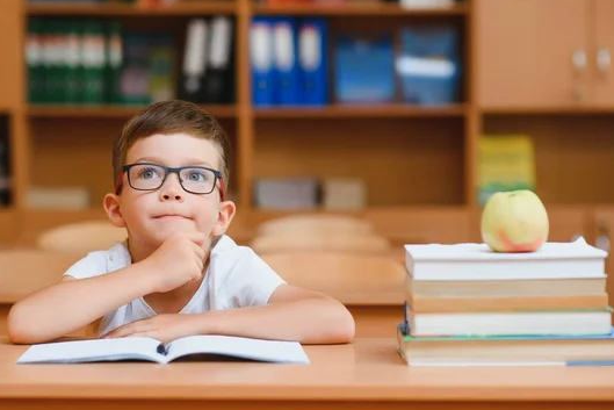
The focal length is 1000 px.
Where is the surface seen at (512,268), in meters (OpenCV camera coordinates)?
(0.27, 0.08, 1.33)

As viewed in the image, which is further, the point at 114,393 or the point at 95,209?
the point at 95,209

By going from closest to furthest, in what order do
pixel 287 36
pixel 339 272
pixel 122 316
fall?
pixel 122 316 < pixel 339 272 < pixel 287 36

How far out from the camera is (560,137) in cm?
499

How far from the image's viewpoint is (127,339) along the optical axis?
4.81 feet

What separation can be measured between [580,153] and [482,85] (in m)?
0.75

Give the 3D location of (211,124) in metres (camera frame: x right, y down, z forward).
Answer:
(-0.17, -0.15, 1.83)

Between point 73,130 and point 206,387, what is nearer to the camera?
point 206,387

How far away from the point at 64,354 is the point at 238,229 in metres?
2.96

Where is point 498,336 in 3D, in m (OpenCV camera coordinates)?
(0.26, 0.18, 1.34)

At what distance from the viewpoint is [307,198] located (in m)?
4.68

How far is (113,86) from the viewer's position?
15.1 feet

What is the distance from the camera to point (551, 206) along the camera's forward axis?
4672 millimetres

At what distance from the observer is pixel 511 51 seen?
457 cm

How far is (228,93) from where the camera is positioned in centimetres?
458

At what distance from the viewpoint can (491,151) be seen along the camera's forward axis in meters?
4.73

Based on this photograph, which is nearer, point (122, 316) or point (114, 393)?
point (114, 393)

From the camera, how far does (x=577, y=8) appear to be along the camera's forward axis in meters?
4.56

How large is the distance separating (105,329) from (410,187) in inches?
130

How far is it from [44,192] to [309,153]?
4.25 ft

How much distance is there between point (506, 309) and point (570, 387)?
141 mm

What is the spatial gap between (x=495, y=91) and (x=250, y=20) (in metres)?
1.17

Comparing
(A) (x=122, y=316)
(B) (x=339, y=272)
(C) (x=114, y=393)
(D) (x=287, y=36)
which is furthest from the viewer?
(D) (x=287, y=36)
